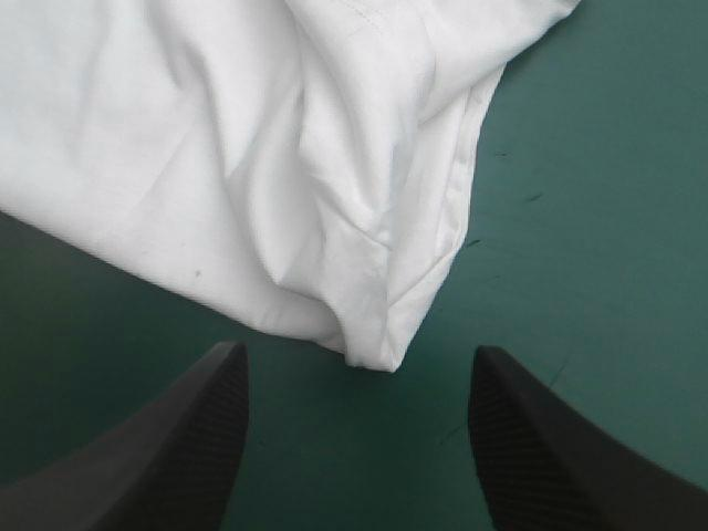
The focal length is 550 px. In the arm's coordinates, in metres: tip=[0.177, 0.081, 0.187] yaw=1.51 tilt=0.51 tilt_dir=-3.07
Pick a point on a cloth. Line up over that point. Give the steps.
Cloth: pixel (263, 157)
Where the gripper would land: (371, 358)
Error right in the picture ≈ -0.045 m
Error up in the picture ≈ 0.077 m
Picture right, in the arm's axes = (cos(yaw), sin(yaw)) = (cos(1.51), sin(1.51)) = (0.061, 0.998)
Picture up, in the arm's axes = (-sin(yaw), cos(yaw)) = (-0.998, 0.061)
Move = error right · picture right + error up · picture up = -0.045 · (0.061, 0.998) + 0.077 · (-0.998, 0.061) = (-0.080, -0.040) m
New position = tip + move = (0.177, 0.081) + (-0.080, -0.040) = (0.097, 0.041) m
Distance to move = √((-0.080)² + (-0.040)²) = 0.089 m
Lined up before moving (within 0.02 m)? 0.089 ≥ 0.02, so no
